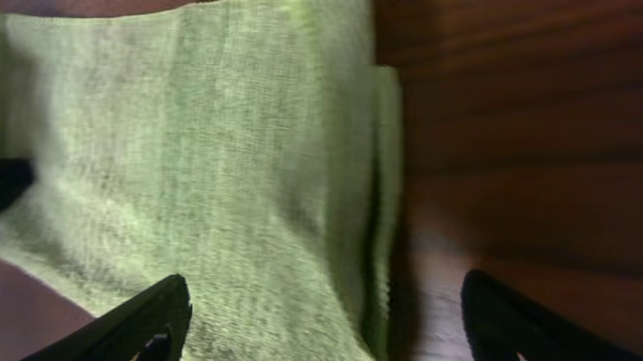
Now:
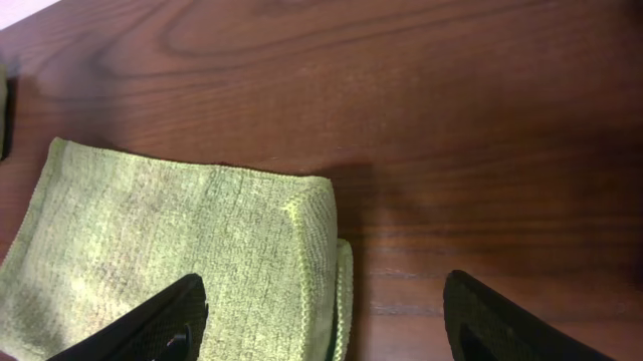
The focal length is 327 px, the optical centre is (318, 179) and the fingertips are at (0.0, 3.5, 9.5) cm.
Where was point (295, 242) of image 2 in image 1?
[309, 84]
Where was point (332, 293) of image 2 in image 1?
[368, 133]
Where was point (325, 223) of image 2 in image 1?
[351, 18]
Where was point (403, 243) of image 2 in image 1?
[478, 60]
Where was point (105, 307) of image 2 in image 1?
[93, 206]
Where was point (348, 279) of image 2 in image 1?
[394, 120]
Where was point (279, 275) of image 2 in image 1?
[292, 135]
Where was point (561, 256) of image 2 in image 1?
out of view
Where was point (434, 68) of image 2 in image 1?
out of view
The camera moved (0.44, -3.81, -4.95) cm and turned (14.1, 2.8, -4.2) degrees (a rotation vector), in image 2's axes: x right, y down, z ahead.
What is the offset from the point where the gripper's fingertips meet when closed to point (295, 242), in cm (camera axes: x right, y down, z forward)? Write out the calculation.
Same point in image 1: (309, 84)
Lens distortion: small
Without the rotation = (309, 84) rotated by (-14.1, -2.8, 4.2) degrees = (297, 166)
Parallax in y = 166 - 242 = -76 px
Pixels from centre = 166 - 179 = -13 px
Depth = (focal length * move down - pixels from centre * move ahead) / parallax = (327 * (-3.81) - (-13) * (-4.95)) / (-76) = (-1245.87 - 64.35) / (-76) = -1310.22 / (-76) = 17.2 cm
Right of the camera = (x - centre x) * depth / focal length = (295 - 318) * 17.2 / 327 = -1.2 cm
Down from the camera = (y - centre y) * depth / focal length = (242 - 179) * 17.2 / 327 = 3.3 cm
From the fingertips = (right, down, depth) - fingertips = (-1.2, 3.3, 17.2) - (0.0, 3.5, 9.5) = (-1.2, -0.2, 7.7) cm
Between the fingers? no
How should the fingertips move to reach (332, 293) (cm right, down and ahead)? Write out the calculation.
Same point in image 1: (368, 133)
Lens distortion: small
Without the rotation = (368, 133) rotated by (-14.1, -2.8, 4.2) degrees = (352, 217)
Parallax in y = 217 - 293 = -76 px
Pixels from centre = 217 - 179 = 38 px
Depth = (focal length * move down - pixels from centre * move ahead) / parallax = (327 * (-3.81) - 38 * (-4.95)) / (-76) = (-1245.87 - (-188.1)) / (-76) = -1057.77 / (-76) = 13.9 cm
Right of the camera = (x - centre x) * depth / focal length = (332 - 318) * 13.9 / 327 = 0.6 cm
Down from the camera = (y - centre y) * depth / focal length = (293 - 179) * 13.9 / 327 = 4.8 cm
From the fingertips = (right, down, depth) - fingertips = (0.6, 4.8, 13.9) - (0.0, 3.5, 9.5) = (0.6, 1.3, 4.4) cm
Between the fingers? no
